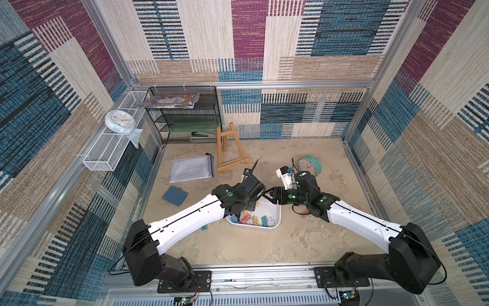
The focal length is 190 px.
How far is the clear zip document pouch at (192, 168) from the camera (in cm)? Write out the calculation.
Physical span ≈ 24.3 cm
Edges: (170, 171), (213, 164)
Apparent span = sqrt((213 - 170)^2 + (171 - 164)^2) = 44 px
Depth = focal length * physical span / apparent span = 190 * 24.3 / 44 = 104.9 cm
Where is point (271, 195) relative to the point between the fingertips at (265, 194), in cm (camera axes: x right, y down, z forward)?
2.5, 0.7, 1.6
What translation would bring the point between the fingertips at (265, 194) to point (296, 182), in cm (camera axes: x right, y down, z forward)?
9.1, -6.7, -14.8
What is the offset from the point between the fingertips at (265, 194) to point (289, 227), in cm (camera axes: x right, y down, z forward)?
11.5, 16.2, 6.9
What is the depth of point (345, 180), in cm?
104.1
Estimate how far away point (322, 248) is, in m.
0.821
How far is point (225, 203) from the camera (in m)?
0.514
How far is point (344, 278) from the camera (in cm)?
65.6
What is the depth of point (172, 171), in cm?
108.9
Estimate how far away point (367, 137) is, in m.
1.052
